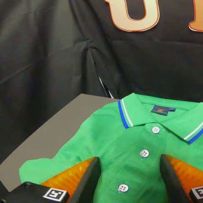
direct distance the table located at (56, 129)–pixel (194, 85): 28.8in.
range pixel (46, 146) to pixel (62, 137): 1.6in.
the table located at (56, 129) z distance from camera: 10.8in.
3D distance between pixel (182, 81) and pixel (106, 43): 22.3in.
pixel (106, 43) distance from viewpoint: 33.4in.
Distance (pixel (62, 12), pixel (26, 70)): 17.5in.
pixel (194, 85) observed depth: 24.9in.
